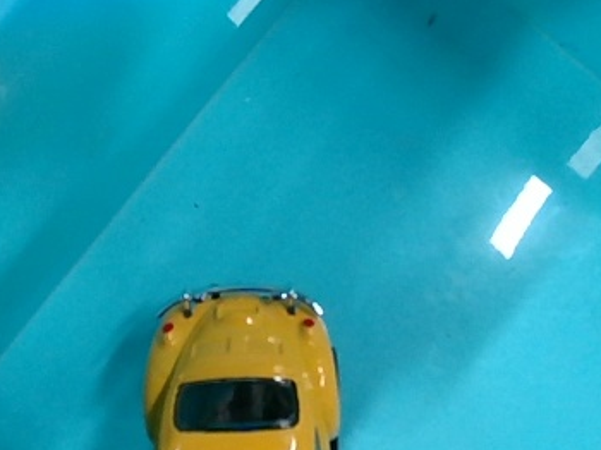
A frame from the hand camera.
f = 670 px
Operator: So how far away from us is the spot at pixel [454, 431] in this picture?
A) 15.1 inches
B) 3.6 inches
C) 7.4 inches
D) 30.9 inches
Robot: C)
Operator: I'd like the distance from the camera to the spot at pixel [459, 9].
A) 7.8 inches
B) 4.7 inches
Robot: A)
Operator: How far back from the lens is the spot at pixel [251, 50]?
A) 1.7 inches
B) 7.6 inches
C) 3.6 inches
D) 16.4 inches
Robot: B)
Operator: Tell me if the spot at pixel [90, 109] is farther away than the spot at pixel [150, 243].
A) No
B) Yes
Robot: A)
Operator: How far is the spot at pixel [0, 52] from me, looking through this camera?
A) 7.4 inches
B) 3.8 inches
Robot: B)
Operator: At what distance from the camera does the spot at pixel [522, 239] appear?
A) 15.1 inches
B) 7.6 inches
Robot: B)
